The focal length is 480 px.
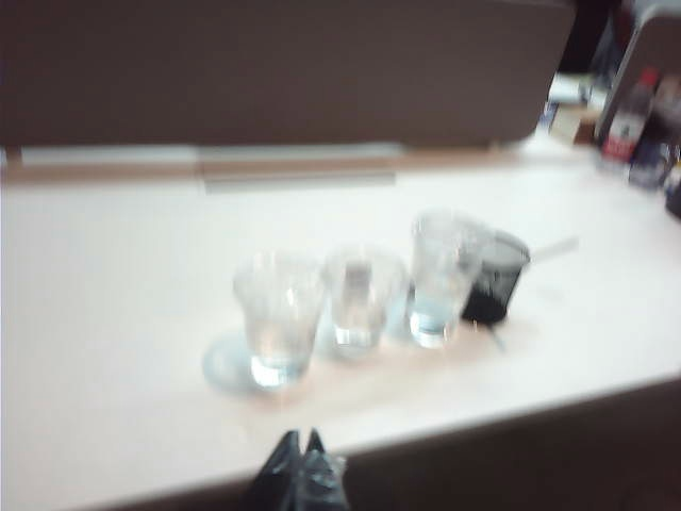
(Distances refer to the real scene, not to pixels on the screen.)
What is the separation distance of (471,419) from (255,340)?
243mm

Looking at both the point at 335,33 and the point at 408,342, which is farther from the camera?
the point at 335,33

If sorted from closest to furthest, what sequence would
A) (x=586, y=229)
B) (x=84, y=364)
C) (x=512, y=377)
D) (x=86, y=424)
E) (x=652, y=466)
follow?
(x=86, y=424)
(x=84, y=364)
(x=512, y=377)
(x=586, y=229)
(x=652, y=466)

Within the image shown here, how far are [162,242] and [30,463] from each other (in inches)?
14.12

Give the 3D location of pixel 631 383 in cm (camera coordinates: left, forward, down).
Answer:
(-33.9, 58.4, 15.3)

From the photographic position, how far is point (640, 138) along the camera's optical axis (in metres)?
1.10

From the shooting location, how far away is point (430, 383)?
546mm

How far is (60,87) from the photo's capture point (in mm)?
816

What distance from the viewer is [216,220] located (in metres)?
0.78

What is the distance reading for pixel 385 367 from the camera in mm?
558

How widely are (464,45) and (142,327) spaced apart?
820 millimetres

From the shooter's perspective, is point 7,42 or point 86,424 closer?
point 86,424

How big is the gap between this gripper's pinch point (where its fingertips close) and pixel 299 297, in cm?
36.3

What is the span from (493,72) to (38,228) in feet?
2.99

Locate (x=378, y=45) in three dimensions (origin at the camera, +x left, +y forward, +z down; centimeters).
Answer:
(-5.6, 93.9, -40.9)

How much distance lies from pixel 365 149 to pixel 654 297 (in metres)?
0.64

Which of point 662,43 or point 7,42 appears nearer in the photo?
point 7,42

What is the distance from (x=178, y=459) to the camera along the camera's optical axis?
1.436ft

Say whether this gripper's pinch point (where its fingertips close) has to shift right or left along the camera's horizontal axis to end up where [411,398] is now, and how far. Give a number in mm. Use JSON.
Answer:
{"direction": "right", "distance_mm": 76}

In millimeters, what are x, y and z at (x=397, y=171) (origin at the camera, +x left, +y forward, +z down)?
(-101, 1023, -180)

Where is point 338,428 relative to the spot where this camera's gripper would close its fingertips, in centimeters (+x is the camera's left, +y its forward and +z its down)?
(0.1, 38.9, 13.4)

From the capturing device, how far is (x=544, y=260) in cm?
79.4

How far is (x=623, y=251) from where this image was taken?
0.84m

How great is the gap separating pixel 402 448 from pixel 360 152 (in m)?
0.73

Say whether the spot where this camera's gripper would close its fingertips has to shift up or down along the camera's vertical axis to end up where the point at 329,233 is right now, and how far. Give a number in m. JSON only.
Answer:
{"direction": "up", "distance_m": 0.076}

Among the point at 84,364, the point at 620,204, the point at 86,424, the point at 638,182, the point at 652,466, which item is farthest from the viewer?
the point at 652,466

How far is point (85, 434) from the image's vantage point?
1.465ft
